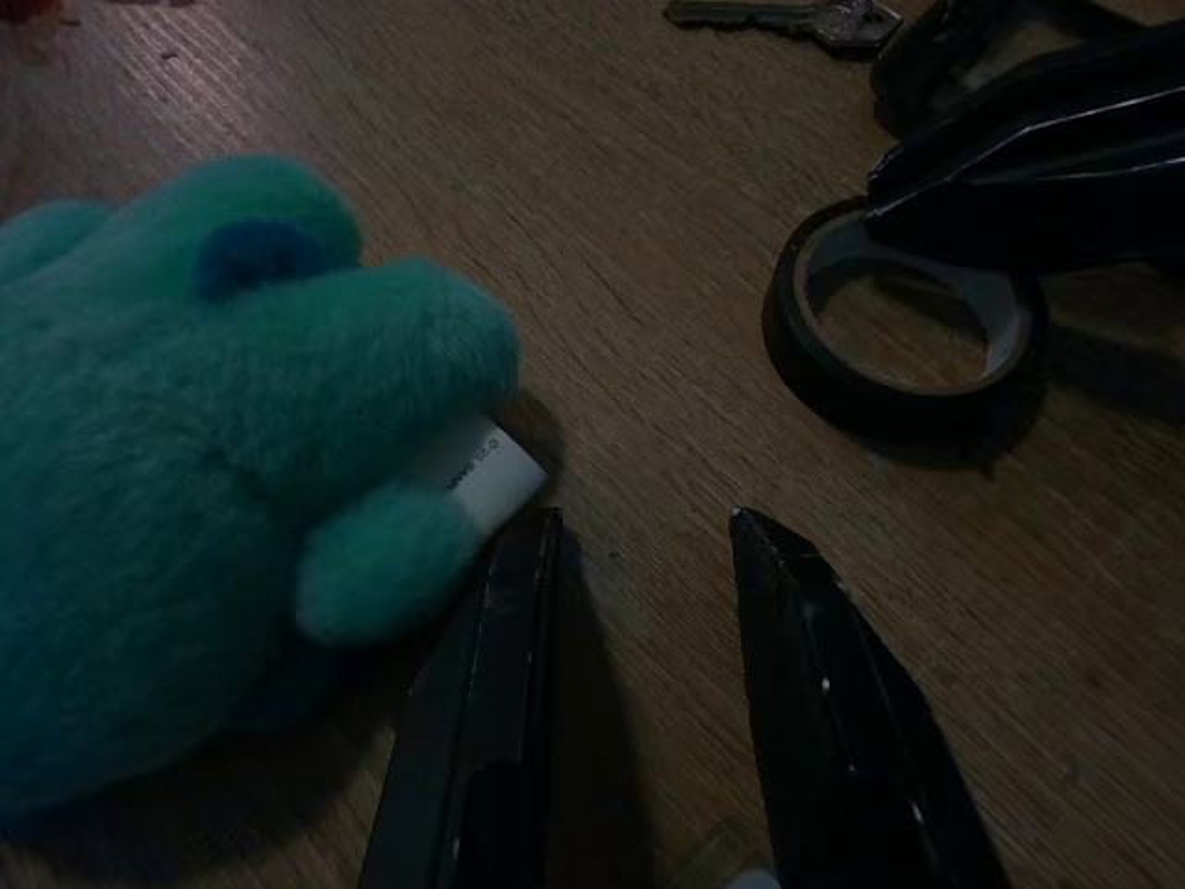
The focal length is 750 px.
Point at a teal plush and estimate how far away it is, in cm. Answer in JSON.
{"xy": [204, 447], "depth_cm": 8.1}
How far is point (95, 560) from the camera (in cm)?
7.5
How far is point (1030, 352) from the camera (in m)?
0.128
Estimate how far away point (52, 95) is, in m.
0.162
